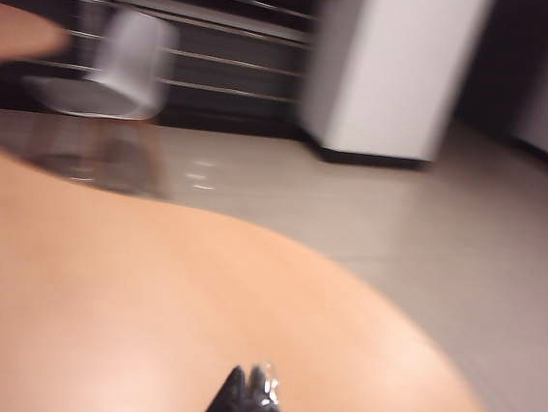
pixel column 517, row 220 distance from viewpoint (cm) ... 318
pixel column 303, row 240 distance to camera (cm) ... 225
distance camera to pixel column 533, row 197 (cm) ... 372
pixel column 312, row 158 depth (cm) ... 332
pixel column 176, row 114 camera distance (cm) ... 331
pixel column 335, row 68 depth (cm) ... 320
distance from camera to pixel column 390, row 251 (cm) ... 235
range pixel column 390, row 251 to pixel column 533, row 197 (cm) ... 212
